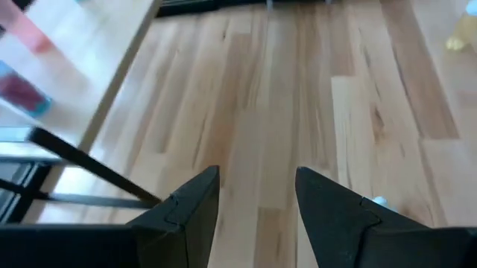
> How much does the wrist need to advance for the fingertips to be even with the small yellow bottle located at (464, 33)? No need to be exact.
9 inches
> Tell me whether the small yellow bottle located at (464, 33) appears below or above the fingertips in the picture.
above
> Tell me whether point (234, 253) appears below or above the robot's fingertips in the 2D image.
below
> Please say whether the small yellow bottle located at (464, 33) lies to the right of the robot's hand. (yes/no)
yes
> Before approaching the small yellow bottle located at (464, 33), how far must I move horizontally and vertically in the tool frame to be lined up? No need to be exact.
11 inches right, then 3 inches up
